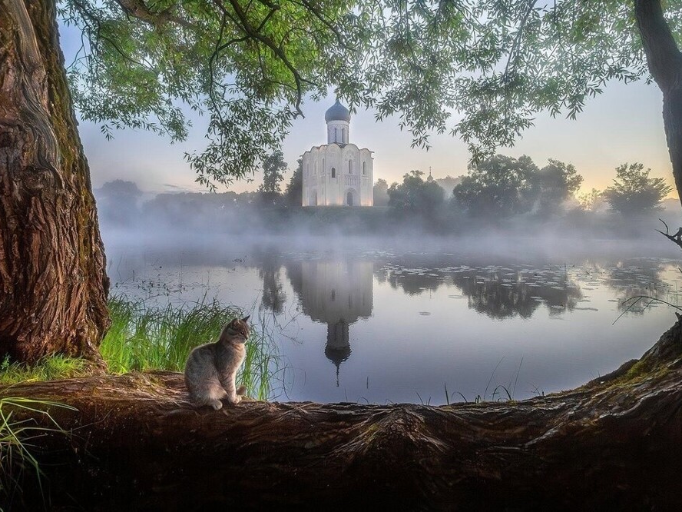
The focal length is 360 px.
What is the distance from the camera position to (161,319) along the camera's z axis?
4.60 m

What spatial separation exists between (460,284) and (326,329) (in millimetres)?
5634

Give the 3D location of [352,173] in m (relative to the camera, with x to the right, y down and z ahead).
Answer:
(1.12, -7.89, 34.58)

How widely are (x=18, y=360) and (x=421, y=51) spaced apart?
16.4 feet

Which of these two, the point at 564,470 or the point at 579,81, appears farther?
the point at 579,81

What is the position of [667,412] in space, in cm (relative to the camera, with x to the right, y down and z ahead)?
(117, 56, 126)

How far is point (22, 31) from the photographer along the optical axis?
2368 millimetres

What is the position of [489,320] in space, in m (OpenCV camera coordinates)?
(3.22, 1.39, 7.71)

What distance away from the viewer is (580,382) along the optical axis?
4967 mm

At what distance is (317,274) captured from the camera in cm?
1403

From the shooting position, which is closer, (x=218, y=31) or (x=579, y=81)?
(x=579, y=81)

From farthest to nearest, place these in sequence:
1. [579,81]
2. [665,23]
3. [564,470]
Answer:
[579,81] > [665,23] > [564,470]

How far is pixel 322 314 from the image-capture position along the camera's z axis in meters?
8.57

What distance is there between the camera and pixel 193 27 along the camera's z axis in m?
4.96

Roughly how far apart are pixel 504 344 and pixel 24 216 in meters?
6.61

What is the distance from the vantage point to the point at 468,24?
422cm

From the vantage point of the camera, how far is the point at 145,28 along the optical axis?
18.1 feet

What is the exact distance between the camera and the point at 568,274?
1265cm

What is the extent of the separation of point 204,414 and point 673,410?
1.80m

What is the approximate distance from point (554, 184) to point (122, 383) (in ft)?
55.9

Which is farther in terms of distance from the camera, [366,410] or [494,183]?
[494,183]

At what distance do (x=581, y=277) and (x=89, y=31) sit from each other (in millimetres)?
13669

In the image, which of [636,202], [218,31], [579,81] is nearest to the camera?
[579,81]
